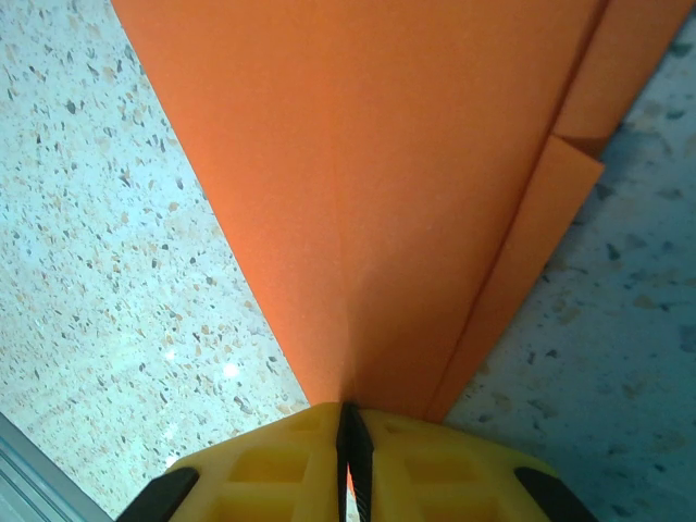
How far from the camera would you say the spot at pixel (x=382, y=99) is?
6.3 cm
What is the Euclidean distance between the paper plane at (x=402, y=163) and the spot at pixel (x=382, y=99)?
1.0 cm
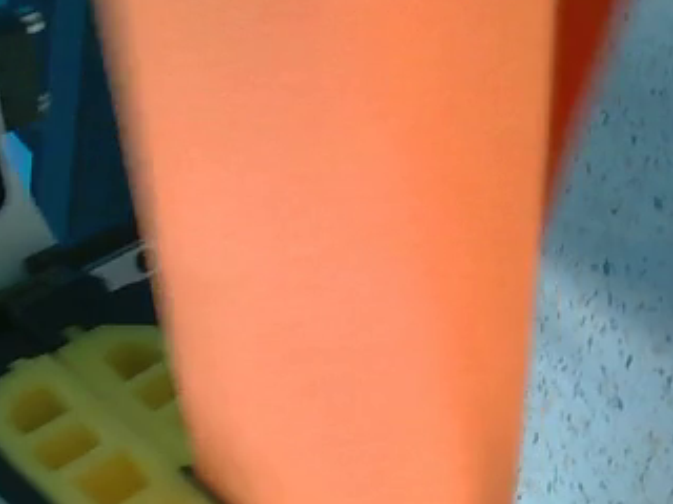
How far from the camera would you say the paper at (x=341, y=223) is?
10.1 cm
What is the Euclidean distance between the spot at pixel (x=190, y=38) and the paper at (x=341, y=223)?
3.1 cm
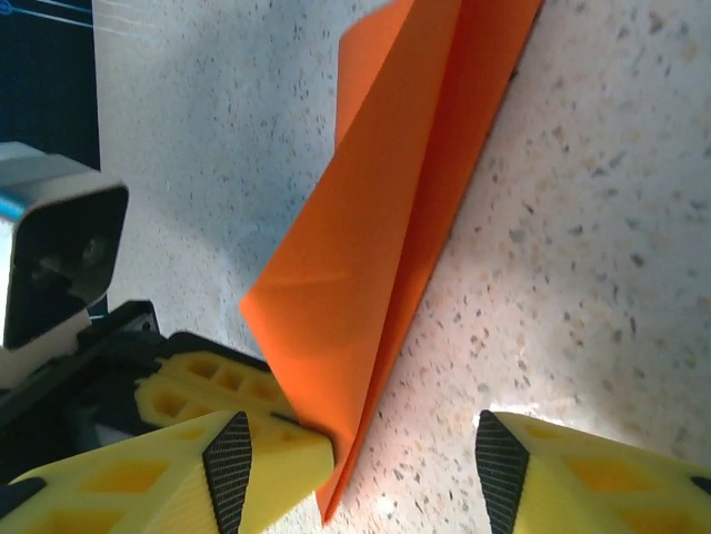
How far from the camera would you say the spot at pixel (x=149, y=286) is?
42.9 cm
What is the Euclidean distance between the paper at (x=389, y=245) and the spot at pixel (x=490, y=376)?
4.5 cm
